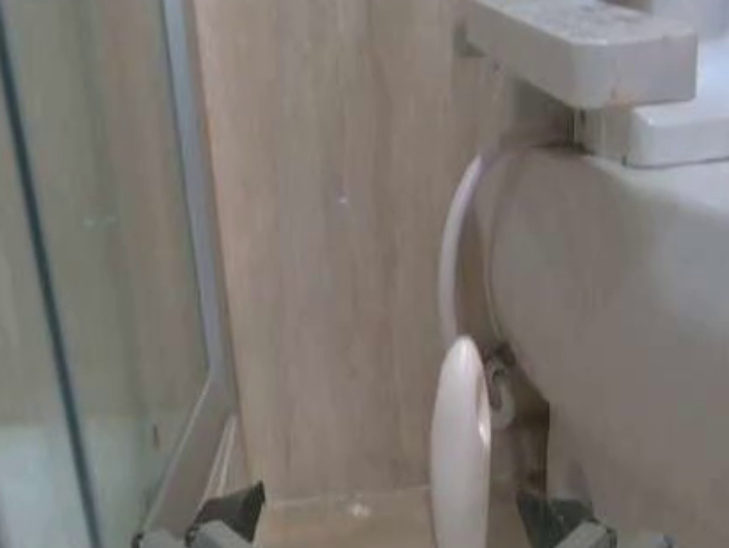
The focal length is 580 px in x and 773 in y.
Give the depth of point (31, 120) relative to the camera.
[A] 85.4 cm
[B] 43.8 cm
B
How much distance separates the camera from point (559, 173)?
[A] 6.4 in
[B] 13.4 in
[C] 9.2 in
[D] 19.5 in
D
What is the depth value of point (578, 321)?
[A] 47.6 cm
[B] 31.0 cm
A
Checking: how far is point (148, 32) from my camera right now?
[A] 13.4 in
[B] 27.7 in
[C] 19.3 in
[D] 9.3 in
B
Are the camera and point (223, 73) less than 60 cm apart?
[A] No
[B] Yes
A
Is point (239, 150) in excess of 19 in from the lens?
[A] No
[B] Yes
B
